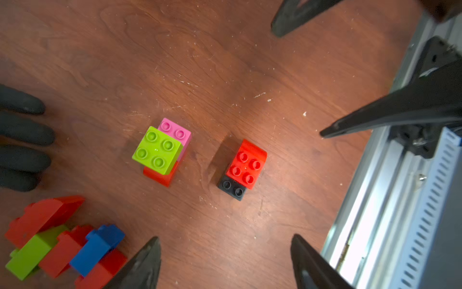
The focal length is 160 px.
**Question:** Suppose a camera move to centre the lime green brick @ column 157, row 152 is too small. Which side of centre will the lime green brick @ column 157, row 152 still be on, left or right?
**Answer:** left

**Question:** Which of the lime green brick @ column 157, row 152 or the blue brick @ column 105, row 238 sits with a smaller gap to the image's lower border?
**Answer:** the blue brick

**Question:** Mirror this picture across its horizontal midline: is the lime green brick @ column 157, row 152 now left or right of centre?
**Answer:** left

